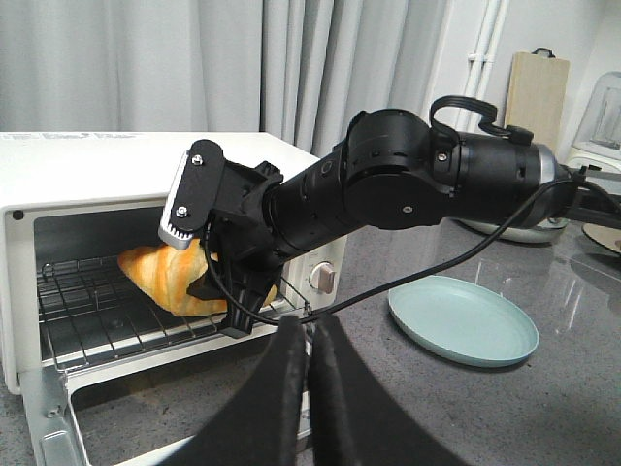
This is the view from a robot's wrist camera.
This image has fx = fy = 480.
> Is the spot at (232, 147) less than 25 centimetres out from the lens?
No.
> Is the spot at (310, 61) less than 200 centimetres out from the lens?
Yes.
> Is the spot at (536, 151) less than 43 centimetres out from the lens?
Yes.
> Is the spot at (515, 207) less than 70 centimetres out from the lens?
Yes.
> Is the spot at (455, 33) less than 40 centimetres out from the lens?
No.
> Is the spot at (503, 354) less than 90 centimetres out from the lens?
Yes.
